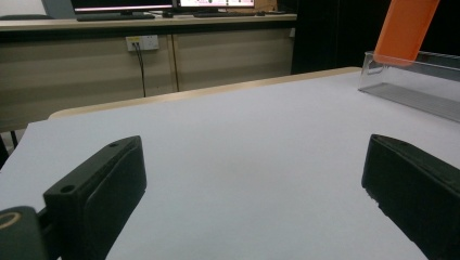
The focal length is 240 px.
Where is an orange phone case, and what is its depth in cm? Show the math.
Location: (407, 29)
Opposite edges: (383, 23), (424, 36)
Apparent size = sqrt((424 - 383)^2 + (36 - 23)^2) = 43 px
Real size ≈ 7.3 cm
Depth = focal length * real size / apparent size = 240 * 7.3 / 43 = 40.7 cm
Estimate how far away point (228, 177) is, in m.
0.243
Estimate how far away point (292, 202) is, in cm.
21.3
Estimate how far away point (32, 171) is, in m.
0.251
